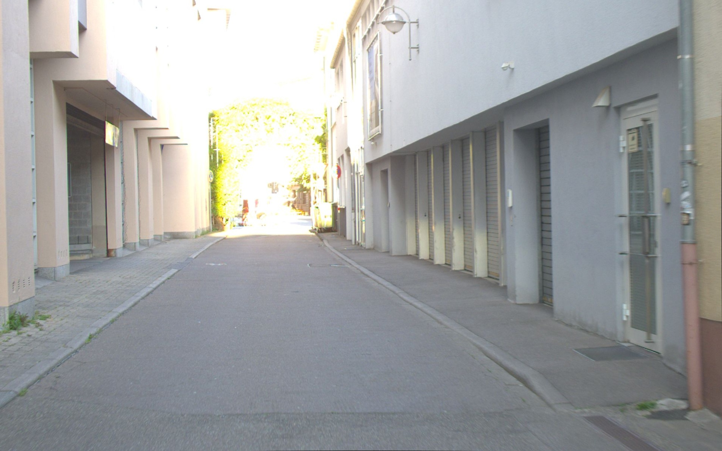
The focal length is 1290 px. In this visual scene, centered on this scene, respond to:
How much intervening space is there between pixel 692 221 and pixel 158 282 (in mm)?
14753

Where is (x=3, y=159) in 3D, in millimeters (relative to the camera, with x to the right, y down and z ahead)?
(-3860, -663, 14029)

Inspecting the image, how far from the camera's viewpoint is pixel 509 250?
20382 mm

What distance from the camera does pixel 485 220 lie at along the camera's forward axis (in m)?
23.0

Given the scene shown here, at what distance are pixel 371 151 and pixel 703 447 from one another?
1328 inches

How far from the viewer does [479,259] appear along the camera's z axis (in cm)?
2550

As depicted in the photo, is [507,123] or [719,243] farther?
[507,123]

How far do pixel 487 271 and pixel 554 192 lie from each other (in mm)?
6059

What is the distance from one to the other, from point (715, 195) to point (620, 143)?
131 inches

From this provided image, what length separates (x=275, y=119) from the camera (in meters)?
68.2

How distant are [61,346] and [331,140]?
182ft

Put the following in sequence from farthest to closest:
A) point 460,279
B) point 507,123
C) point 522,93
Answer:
point 460,279 > point 507,123 > point 522,93

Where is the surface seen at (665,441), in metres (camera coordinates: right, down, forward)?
(2.00, 1.42, 8.40)

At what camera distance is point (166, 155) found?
47.8 m

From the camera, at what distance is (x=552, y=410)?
9.62 meters

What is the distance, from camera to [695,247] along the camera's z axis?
9130 mm

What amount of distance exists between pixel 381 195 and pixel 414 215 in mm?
5583

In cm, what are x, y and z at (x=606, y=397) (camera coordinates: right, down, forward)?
(189, 133, 979)

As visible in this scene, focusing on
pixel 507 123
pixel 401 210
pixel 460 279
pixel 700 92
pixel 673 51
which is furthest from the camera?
pixel 401 210

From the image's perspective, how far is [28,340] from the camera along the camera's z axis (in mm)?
13339

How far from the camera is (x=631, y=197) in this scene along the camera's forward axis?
40.0ft

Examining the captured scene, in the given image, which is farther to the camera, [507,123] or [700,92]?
[507,123]
